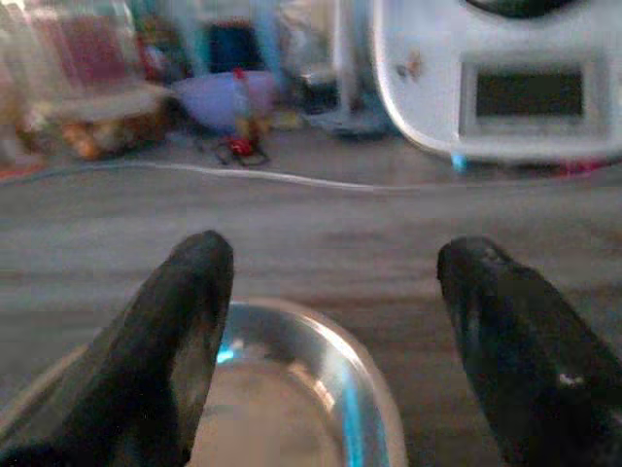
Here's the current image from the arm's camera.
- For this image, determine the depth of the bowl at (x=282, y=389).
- 16 cm
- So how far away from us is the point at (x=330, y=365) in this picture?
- 16 cm
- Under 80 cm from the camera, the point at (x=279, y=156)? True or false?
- True
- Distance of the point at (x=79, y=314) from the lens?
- 20 cm
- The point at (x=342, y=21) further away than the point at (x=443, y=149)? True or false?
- True
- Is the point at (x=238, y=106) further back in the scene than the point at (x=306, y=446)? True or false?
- True
